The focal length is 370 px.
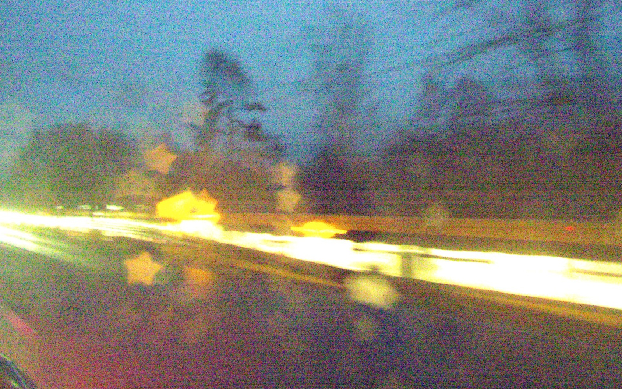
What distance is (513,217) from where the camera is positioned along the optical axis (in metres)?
10.00

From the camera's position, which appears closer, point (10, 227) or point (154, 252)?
point (154, 252)

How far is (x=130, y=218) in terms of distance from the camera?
25762 millimetres

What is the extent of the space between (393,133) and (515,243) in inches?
2186

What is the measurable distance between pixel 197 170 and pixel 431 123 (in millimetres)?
32117

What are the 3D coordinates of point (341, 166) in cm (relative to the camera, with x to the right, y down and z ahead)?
(251, -226, 3008)

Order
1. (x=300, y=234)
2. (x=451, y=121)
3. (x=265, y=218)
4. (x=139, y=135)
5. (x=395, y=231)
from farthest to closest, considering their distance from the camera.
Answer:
(x=139, y=135) > (x=451, y=121) > (x=265, y=218) > (x=300, y=234) > (x=395, y=231)

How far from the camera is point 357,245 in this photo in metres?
15.9

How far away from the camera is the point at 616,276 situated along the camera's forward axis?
27.7 ft

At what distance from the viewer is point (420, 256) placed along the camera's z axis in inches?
455

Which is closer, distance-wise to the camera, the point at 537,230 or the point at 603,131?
the point at 537,230

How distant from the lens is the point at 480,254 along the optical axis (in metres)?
10.5

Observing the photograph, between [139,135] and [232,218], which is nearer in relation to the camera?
[232,218]

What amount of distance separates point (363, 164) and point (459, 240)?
17.0 m

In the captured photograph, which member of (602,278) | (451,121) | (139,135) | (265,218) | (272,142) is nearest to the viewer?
(602,278)

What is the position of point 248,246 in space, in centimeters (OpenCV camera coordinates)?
(-300, 244, 1761)

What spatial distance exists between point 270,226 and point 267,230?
0.71ft

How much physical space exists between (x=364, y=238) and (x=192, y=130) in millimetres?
42836

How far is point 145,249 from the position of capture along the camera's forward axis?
1374 centimetres

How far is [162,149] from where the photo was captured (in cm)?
5918

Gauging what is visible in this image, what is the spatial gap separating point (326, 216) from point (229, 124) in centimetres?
3897

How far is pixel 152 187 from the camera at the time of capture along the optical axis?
57608 mm

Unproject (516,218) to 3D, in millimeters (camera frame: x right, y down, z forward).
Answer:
(5576, 634, 9941)
